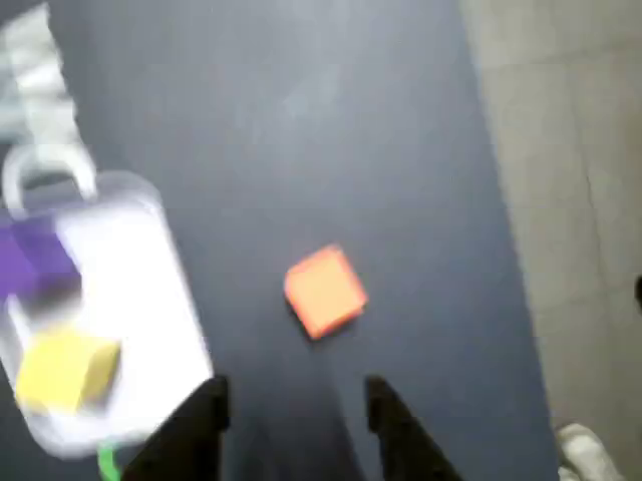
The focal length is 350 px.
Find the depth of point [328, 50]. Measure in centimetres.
13.3 centimetres
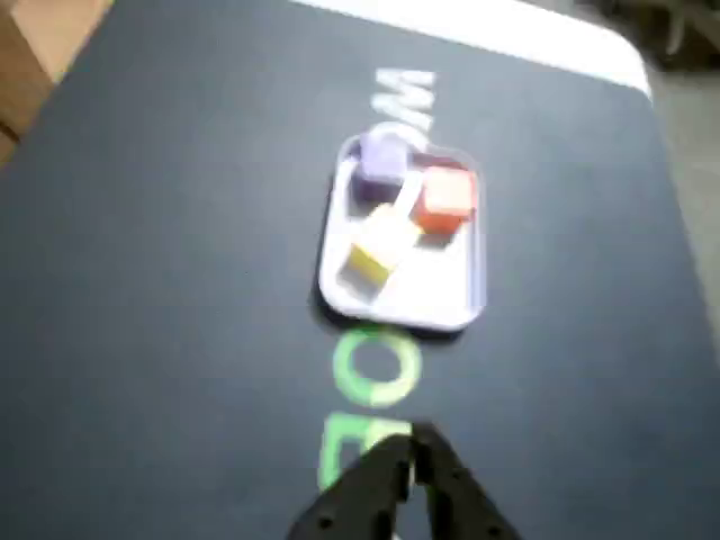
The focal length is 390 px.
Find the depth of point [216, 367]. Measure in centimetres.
15.3 centimetres
